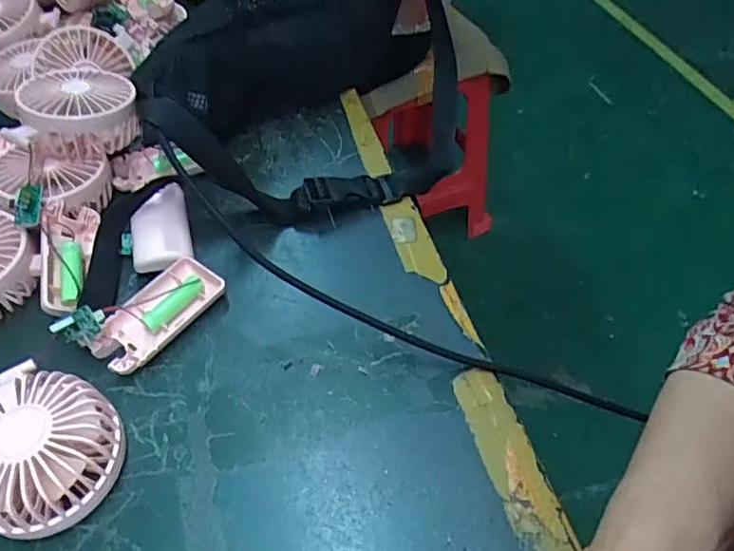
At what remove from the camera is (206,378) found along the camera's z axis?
377 mm

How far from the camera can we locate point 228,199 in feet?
1.577

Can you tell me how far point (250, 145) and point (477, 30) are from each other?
727mm

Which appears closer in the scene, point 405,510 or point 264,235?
point 405,510

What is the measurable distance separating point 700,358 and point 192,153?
0.346 m

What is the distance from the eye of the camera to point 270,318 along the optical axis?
1.345 feet

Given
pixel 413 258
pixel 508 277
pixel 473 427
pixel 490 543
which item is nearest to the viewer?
pixel 490 543

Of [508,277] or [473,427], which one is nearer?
[473,427]

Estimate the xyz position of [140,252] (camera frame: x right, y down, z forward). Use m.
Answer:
(-0.170, -0.017, 0.429)

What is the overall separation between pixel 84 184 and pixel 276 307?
7.20 inches

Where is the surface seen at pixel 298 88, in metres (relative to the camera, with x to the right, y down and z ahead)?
(-0.066, -0.178, 0.555)

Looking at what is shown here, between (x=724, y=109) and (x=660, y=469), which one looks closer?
(x=660, y=469)

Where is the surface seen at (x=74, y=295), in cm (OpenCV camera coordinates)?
(-20.1, 1.4, 39.0)

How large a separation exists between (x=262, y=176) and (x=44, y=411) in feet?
0.875

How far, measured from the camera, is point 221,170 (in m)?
0.429

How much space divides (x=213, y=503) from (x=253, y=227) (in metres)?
0.213

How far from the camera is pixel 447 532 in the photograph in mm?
317

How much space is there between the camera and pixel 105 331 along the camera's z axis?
392 millimetres

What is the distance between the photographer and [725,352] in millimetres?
322

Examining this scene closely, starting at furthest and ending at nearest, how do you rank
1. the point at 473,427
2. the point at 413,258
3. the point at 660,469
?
1. the point at 413,258
2. the point at 473,427
3. the point at 660,469

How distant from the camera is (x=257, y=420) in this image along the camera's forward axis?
1.181 ft

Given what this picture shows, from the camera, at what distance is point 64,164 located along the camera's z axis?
450 millimetres

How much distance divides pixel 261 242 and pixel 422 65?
0.740m
